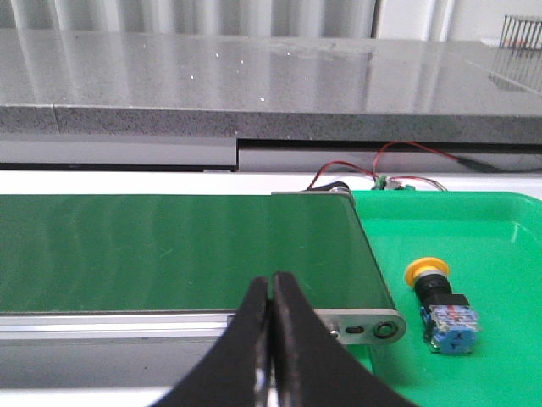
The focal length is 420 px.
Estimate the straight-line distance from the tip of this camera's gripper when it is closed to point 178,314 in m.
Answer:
0.168

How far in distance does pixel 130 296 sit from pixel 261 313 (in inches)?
8.38

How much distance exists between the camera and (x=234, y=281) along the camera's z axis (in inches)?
11.49

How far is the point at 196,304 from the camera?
27.3 centimetres

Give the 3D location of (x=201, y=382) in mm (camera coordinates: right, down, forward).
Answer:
(-11, 30, 66)

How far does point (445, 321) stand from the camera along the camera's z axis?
1.030 feet

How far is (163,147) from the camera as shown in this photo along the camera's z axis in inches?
22.55

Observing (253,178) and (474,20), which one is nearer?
(253,178)

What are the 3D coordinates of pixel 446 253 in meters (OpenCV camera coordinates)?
(0.184, 0.061, 0.433)

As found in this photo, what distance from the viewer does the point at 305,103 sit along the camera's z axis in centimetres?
57.1

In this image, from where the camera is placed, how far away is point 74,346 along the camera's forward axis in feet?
0.897

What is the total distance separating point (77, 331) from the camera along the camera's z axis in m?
0.266

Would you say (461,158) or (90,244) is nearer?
(90,244)

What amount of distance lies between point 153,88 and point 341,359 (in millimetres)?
590

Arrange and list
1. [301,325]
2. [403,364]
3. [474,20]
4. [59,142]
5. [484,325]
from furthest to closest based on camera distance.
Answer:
[474,20] → [59,142] → [484,325] → [403,364] → [301,325]

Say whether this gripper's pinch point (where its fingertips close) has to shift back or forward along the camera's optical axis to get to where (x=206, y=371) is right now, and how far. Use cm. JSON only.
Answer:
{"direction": "back", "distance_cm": 4.7}

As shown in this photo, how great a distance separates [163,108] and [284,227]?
0.272 meters

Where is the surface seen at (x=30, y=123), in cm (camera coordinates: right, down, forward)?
(-30.1, -8.9, 53.2)

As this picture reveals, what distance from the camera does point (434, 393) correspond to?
0.293 metres

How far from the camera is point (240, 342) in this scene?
3.12 inches

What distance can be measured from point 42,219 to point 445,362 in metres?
0.342

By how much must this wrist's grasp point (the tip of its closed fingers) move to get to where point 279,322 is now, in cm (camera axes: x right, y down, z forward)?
(-0.1, -0.5, -2.9)

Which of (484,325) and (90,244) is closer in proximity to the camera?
(90,244)

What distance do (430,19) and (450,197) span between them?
0.746 meters

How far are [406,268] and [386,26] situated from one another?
2.677ft

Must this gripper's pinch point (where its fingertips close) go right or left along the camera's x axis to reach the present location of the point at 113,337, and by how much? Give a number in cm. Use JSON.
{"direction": "left", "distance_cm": 10.2}

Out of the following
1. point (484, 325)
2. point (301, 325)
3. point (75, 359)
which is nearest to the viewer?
point (301, 325)
